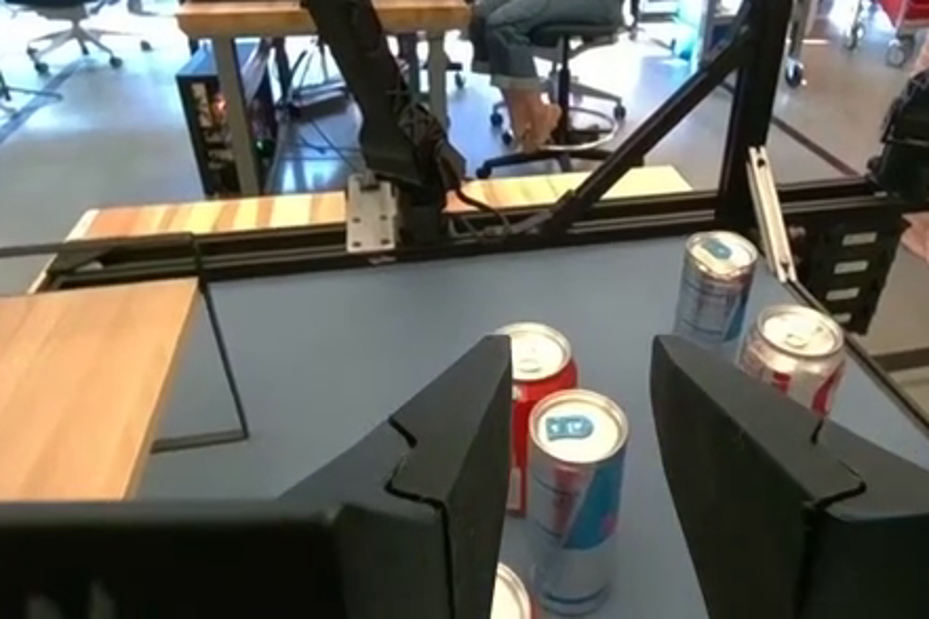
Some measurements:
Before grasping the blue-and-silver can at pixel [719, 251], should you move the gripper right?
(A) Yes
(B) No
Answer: (A)
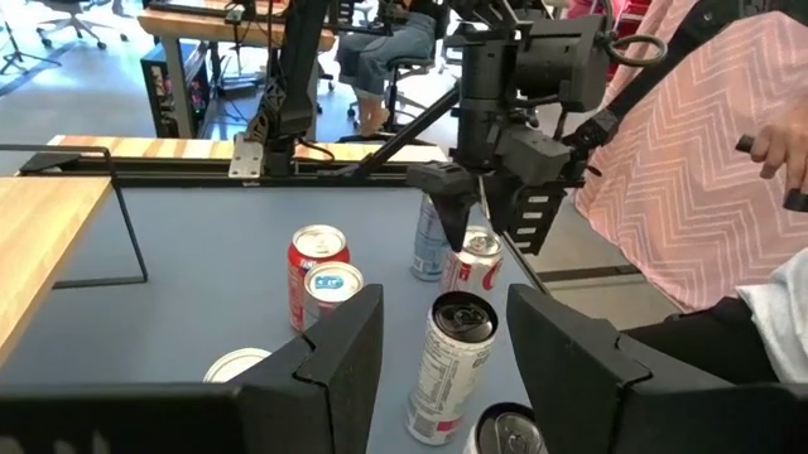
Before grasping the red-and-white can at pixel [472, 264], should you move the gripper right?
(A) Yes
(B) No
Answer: (A)
